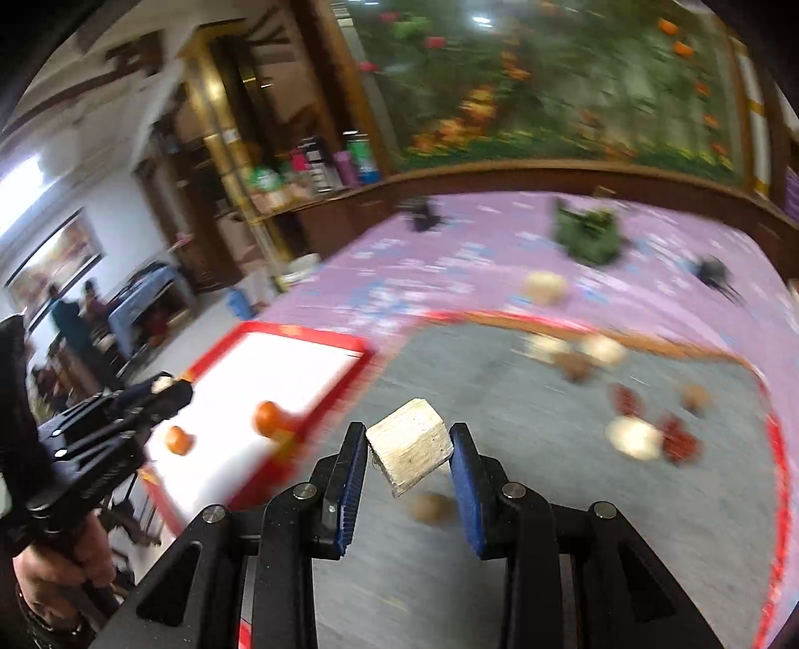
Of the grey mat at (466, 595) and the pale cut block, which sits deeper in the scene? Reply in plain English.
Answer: Farther: the grey mat
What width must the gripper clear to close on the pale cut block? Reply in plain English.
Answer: Maybe 29 millimetres.
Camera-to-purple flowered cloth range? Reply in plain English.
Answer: It's 408 millimetres away.
